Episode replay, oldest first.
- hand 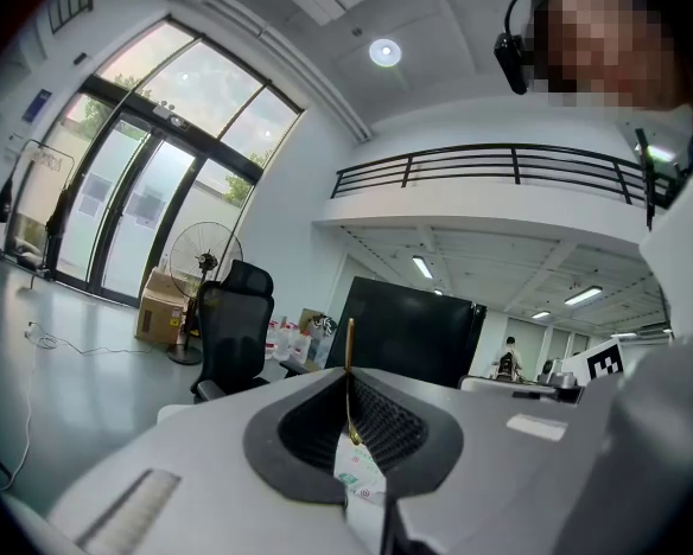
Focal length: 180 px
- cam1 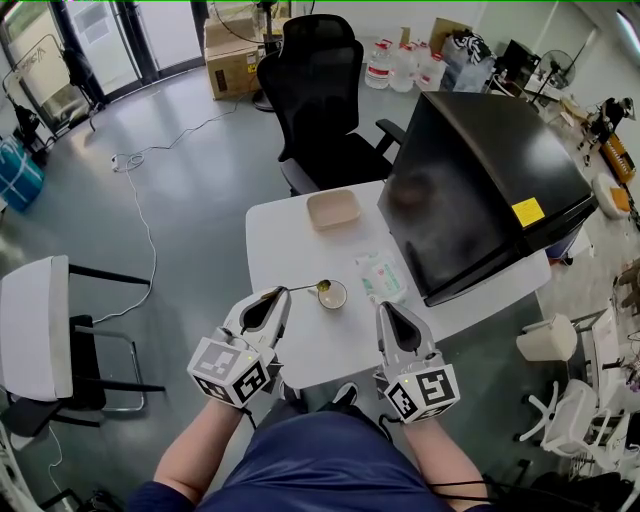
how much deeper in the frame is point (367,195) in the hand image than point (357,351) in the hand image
7.0 ft
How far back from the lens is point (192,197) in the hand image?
6.6 ft
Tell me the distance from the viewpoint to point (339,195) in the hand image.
10.9 ft
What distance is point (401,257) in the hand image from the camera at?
13.3 ft
